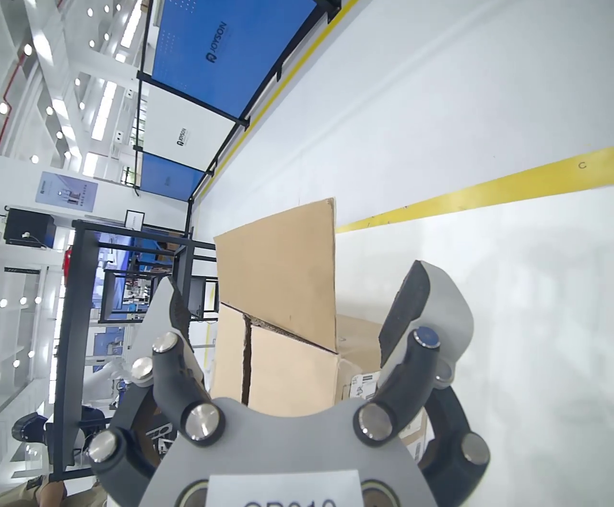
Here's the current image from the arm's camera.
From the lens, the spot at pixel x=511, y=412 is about 20.0 cm away.
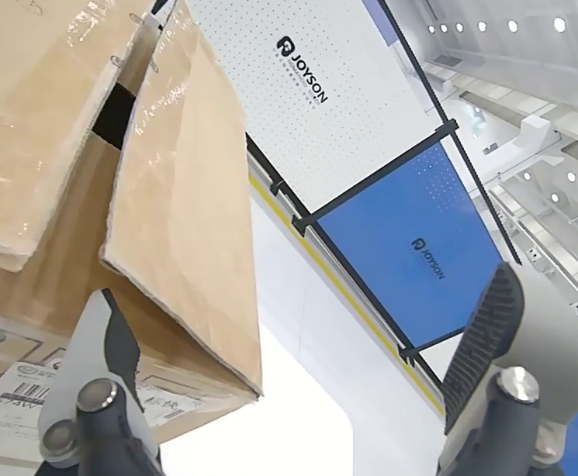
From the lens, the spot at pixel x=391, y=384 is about 257.0 cm away.
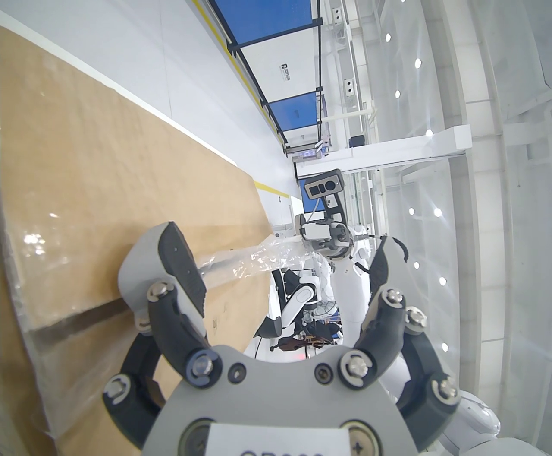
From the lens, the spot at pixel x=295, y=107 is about 418.1 cm away.
